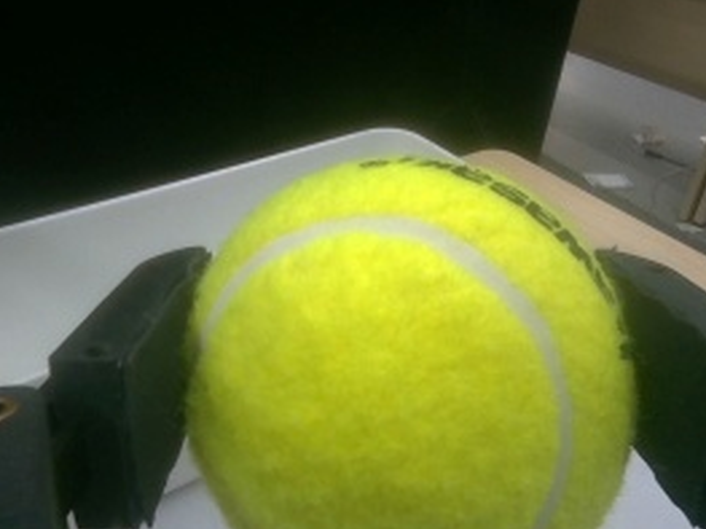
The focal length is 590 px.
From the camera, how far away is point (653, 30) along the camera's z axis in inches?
62.53

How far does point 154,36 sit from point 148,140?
20.7 centimetres

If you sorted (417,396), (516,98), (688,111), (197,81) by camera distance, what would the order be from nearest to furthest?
1. (417,396)
2. (197,81)
3. (516,98)
4. (688,111)

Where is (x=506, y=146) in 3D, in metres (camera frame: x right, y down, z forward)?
(0.389, -0.301, 1.479)

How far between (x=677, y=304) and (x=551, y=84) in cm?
137.7

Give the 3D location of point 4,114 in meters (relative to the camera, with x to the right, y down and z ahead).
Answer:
(-0.599, -0.258, 0.979)

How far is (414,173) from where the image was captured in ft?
0.266

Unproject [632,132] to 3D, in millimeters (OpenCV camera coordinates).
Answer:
(1040, -491, 2164)

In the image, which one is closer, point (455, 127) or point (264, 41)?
point (264, 41)

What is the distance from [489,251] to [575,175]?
1.991m

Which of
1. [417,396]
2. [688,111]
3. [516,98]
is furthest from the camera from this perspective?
[688,111]

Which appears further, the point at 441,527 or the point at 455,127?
the point at 455,127

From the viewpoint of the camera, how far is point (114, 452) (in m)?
0.062

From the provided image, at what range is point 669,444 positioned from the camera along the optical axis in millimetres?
76

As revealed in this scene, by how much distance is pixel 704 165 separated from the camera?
5.173 ft

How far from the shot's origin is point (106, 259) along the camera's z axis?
0.269 metres

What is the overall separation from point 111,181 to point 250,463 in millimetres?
1195

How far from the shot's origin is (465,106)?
57.37 inches

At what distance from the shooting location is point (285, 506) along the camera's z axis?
0.072 metres

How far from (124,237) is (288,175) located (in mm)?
87

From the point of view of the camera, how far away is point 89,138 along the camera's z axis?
1.081 meters

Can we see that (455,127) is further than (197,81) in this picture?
Yes

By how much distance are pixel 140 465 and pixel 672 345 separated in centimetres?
6.5
